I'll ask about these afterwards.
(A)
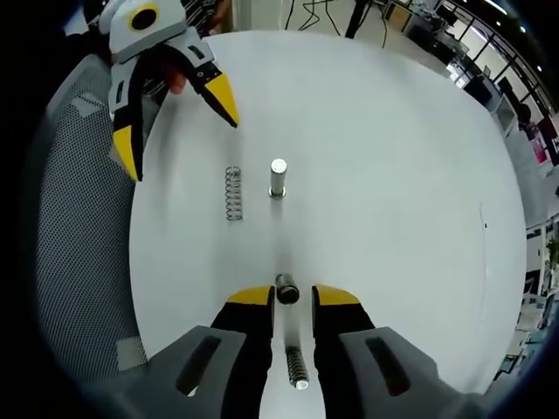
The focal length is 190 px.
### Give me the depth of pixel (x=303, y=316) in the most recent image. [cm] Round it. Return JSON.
{"estimate_cm": 15}

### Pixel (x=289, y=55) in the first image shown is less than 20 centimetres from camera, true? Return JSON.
{"estimate": false}

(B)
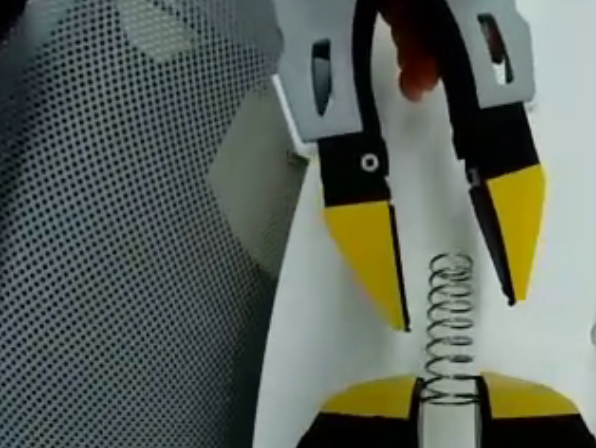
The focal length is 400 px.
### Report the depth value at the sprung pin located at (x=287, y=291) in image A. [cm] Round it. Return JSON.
{"estimate_cm": 11}

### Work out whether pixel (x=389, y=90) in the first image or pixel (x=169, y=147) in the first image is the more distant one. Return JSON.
{"estimate": "pixel (x=389, y=90) in the first image"}

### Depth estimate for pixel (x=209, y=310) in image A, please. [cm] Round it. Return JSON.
{"estimate_cm": 15}

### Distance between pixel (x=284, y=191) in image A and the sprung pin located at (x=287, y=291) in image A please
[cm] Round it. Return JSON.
{"estimate_cm": 10}

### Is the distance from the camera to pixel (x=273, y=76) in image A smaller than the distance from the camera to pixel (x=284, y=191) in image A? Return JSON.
{"estimate": false}

